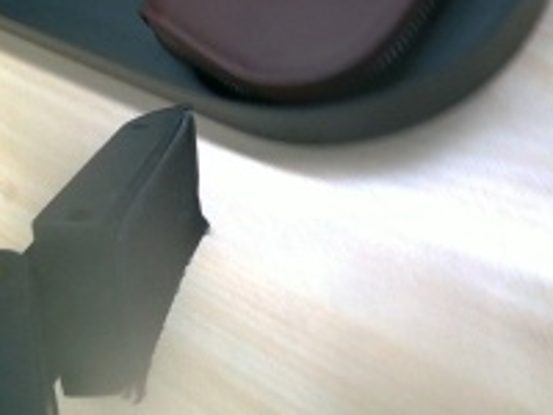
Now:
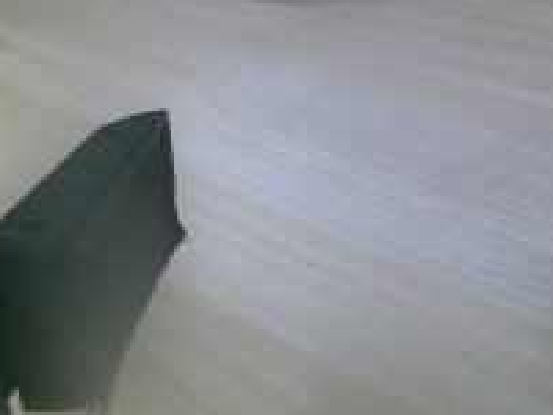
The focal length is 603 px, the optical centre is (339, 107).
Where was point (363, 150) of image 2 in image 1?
[397, 366]
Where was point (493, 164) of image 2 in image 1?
[536, 399]
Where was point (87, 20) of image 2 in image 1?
hidden
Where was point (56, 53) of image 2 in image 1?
hidden
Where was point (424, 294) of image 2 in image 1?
out of view
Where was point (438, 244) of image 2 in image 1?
out of view
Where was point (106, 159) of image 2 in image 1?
on the gripper
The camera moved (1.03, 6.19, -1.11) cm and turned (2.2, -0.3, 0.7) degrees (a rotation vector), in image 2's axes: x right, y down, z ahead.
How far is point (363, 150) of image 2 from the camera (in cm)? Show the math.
Match in image 1: (397, 366)
Lens distortion: small
With the camera's turn undone = (397, 366) rotated by (-2.2, 0.3, -0.7) degrees = (405, 393)
Disparity in y = 393 − 150 = 243 px
Pixels from centre = 393 − 107 = 286 px
Depth = (focal length × move down − pixels from centre × move ahead) / disparity = (603 × 6.19 − 286 × (-1.11)) / 243 = (3732.57 − (-317.46)) / 243 = 4050.03 / 243 = 16.7 cm
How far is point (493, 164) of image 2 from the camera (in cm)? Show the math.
Match in image 1: (536, 399)
Lens distortion: small
With the camera's turn undone = (536, 399) rotated by (-2.2, 0.3, -0.7) degrees = (547, 426)
Disparity in y = 426 − 164 = 262 px
Pixels from centre = 426 − 107 = 319 px
Depth = (focal length × move down − pixels from centre × move ahead) / disparity = (603 × 6.19 − 319 × (-1.11)) / 262 = (3732.57 − (-354.09)) / 262 = 4086.66 / 262 = 15.6 cm
